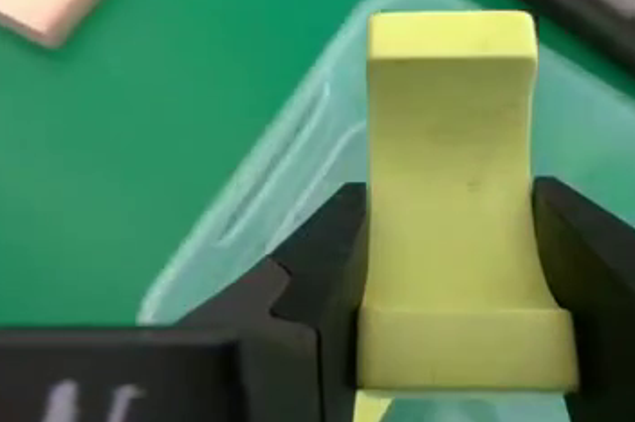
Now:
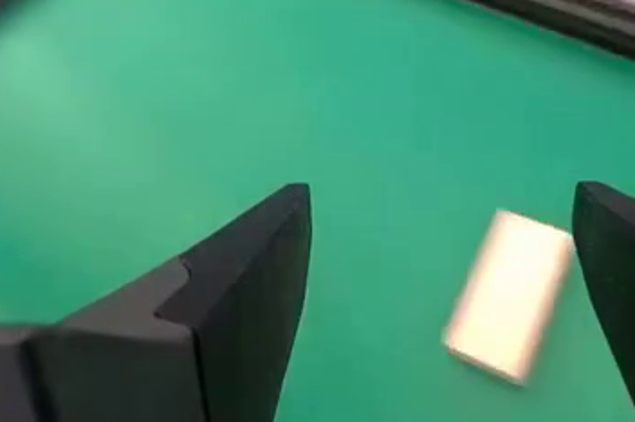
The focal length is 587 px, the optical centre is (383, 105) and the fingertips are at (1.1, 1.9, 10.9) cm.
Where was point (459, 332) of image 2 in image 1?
out of view
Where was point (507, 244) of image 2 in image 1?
out of view
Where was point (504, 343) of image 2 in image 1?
[38, 5]
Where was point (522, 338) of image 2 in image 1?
[57, 2]
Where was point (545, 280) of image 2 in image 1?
out of view
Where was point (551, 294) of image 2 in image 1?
out of view
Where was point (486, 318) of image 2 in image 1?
out of view
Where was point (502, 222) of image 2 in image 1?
out of view
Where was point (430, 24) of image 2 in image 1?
out of view
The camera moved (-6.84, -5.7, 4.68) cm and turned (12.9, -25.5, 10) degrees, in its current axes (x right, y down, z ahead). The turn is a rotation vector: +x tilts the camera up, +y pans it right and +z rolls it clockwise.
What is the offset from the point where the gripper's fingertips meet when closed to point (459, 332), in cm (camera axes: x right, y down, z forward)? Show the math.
In image 1: out of view, so can't triangulate
Depth ≈ 22.3 cm
Right of the camera = (x - centre x) × depth / focal length = (459 - 383) × 22.3 / 587 = 2.9 cm
Down from the camera = (y - centre y) × depth / focal length = (332 - 105) × 22.3 / 587 = 8.6 cm
From the fingertips = (right, down, depth) - fingertips = (2.9, 8.6, 22.3) - (1.1, 1.9, 10.9) = (1.8, 6.7, 11.4) cm
Would closing now pinch that exact spot? no
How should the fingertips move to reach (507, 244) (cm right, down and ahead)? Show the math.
In image 1: out of view, so can't triangulate
Depth ≈ 23.9 cm
Right of the camera = (x - centre x) × depth / focal length = (507 - 383) × 23.9 / 587 = 5.0 cm
Down from the camera = (y - centre y) × depth / focal length = (244 - 105) × 23.9 / 587 = 5.7 cm
From the fingertips = (right, down, depth) - fingertips = (5.0, 5.7, 23.9) - (1.1, 1.9, 10.9) = (3.9, 3.8, 13.0) cm
Would closing now pinch that exact spot? no
